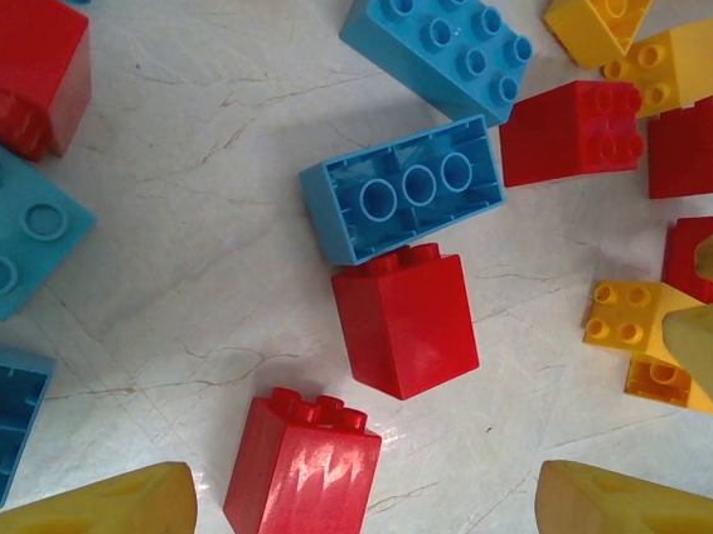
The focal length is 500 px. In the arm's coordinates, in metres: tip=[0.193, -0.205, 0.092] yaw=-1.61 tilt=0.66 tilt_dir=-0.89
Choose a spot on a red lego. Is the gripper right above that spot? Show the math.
Red lego: at (296, 501)
Where the gripper would land: (271, 424)
Gap right in the picture ≈ 0.006 m
Gap up in the picture ≈ -0.021 m
Picture right, in the arm's axes = (cos(yaw), sin(yaw)) = (cos(-1.61), sin(-1.61)) = (-0.039, -0.999)
Picture up, in the arm's axes = (-sin(yaw), cos(yaw)) = (0.999, -0.039)
Move = gap right × picture right + gap up × picture up = 0.006 × (-0.039, -0.999) + (-0.021) × (0.999, -0.039) = (-0.021, -0.005) m
Goal = tip + move = (0.193, -0.205) + (-0.021, -0.005) = (0.172, -0.210) m
Distance to move = √((-0.021)² + (-0.005)²) = 0.022 m
Lined up (within 0.02 m)? 0.022 ≥ 0.02, so no
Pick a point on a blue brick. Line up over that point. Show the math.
Blue brick: at (450, 48)
Where the gripper would land: (271, 424)
Gap right in the picture ≈ 0.064 m
Gap up in the picture ≈ 0.117 m
Picture right, in the arm's axes = (cos(yaw), sin(yaw)) = (cos(-1.61), sin(-1.61)) = (-0.039, -0.999)
Picture up, in the arm's axes = (-sin(yaw), cos(yaw)) = (0.999, -0.039)
Move = gap right × picture right + gap up × picture up = 0.064 × (-0.039, -0.999) + 0.117 × (0.999, -0.039) = (0.114, -0.068) m
Goal = tip + move = (0.193, -0.205) + (0.114, -0.068) = (0.307, -0.273) m
Distance to move = √(0.114² + (-0.068)²) = 0.133 m
Lined up already (within 0.02 m)? 0.133 ≥ 0.02, so no
